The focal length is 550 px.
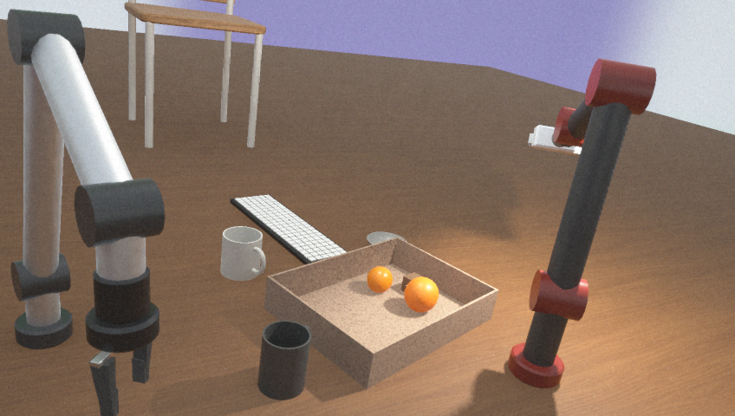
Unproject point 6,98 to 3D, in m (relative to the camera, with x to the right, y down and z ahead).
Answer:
(-1.503, -0.456, 2.291)

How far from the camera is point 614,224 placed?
6.480ft

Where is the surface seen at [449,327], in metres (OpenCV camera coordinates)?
(0.163, 0.237, 1.093)

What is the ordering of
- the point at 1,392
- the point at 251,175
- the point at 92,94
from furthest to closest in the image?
the point at 251,175 > the point at 1,392 > the point at 92,94

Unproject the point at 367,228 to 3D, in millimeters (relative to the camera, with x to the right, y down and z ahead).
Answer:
(1, 59, 1600)

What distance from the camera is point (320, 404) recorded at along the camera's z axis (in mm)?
898

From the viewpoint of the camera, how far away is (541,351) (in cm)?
101.9

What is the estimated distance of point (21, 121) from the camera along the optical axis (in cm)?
203.1

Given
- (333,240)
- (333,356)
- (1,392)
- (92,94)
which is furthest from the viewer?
(333,240)

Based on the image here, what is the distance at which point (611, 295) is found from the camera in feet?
4.710

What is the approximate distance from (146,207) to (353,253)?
0.729 metres

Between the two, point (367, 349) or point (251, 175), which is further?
point (251, 175)

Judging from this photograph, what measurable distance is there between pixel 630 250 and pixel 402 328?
99.0cm

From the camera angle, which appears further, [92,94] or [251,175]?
[251,175]

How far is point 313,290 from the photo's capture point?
3.994 feet

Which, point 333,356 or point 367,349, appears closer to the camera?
point 367,349

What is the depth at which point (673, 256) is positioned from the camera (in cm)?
176.8

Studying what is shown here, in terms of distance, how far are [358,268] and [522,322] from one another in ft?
1.289

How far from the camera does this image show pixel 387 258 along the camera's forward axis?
1.382m

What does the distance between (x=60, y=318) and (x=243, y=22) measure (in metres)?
1.393

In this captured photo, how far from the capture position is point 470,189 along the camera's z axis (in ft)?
6.883

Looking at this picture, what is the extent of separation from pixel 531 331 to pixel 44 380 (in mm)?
828

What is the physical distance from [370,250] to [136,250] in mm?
768
